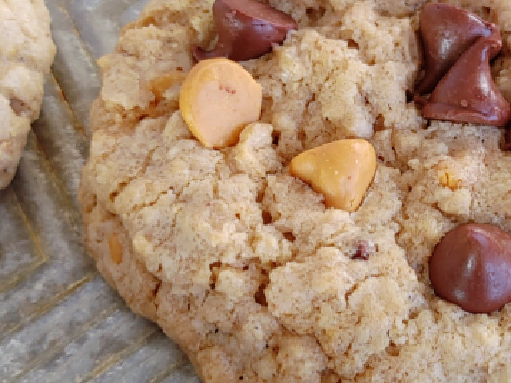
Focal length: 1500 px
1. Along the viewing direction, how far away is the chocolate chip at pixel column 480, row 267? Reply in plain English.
The distance from the camera to the chocolate chip at pixel column 480, row 267 is 16.5 centimeters.
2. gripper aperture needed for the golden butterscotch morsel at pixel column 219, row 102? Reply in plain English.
To grasp the golden butterscotch morsel at pixel column 219, row 102, the gripper must open about 1.0 centimeters.
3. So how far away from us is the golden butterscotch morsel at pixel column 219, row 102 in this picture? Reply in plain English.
The distance between the lens and the golden butterscotch morsel at pixel column 219, row 102 is 17.5 centimeters.
